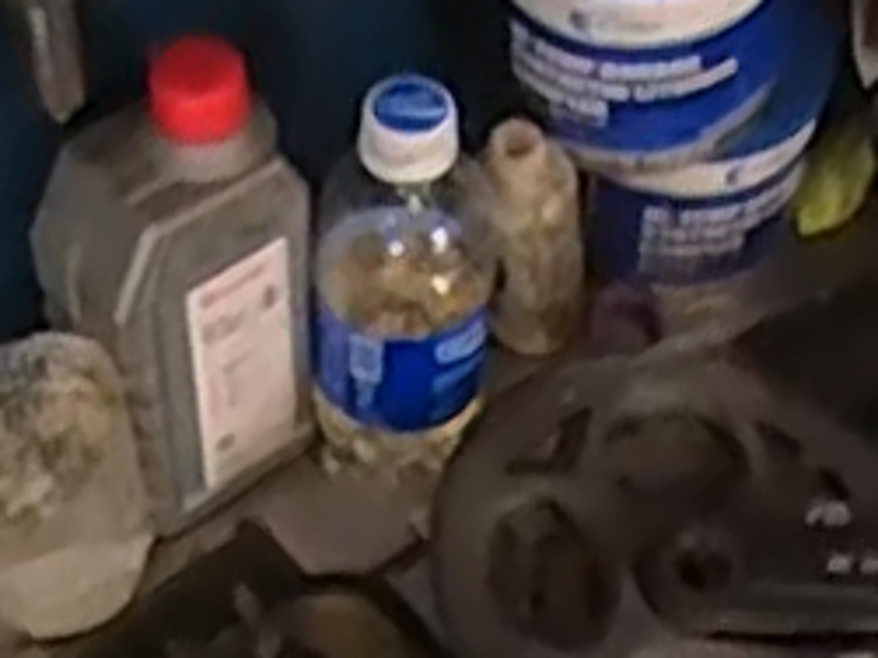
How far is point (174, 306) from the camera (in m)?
0.650
